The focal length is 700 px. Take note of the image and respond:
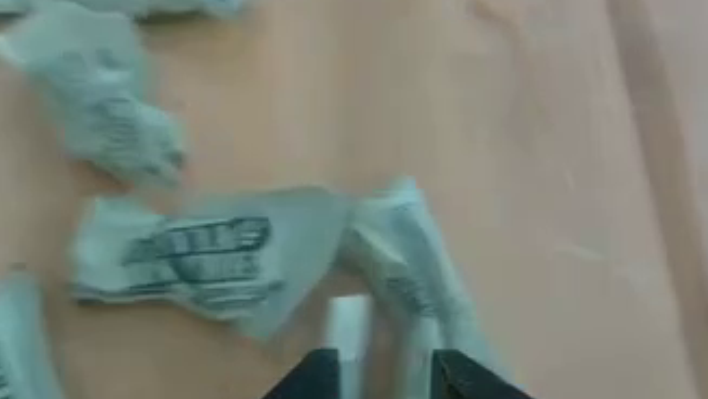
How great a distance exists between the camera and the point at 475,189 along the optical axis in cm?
16.0

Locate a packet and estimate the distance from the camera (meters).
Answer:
[418,272], 0.139 meters

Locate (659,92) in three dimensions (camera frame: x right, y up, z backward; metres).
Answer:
(0.075, 0.026, -0.179)

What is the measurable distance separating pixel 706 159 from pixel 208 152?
0.382 feet

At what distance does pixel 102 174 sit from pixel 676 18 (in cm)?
14.9

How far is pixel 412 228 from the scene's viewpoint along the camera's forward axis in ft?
0.470

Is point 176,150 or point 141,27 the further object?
point 141,27

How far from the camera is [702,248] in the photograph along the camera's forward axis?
0.159m

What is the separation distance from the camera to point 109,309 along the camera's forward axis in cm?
13.7

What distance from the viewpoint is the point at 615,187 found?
165 mm

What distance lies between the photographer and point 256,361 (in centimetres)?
13.6

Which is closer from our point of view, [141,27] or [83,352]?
[83,352]

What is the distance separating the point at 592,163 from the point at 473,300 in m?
0.046

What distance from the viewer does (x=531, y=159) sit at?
0.165 m

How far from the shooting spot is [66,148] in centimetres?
15.2

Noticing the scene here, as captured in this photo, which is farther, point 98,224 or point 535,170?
point 535,170

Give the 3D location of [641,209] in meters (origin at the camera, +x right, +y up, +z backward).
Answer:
(0.065, -0.003, -0.162)

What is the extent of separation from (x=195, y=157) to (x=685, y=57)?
4.92 inches
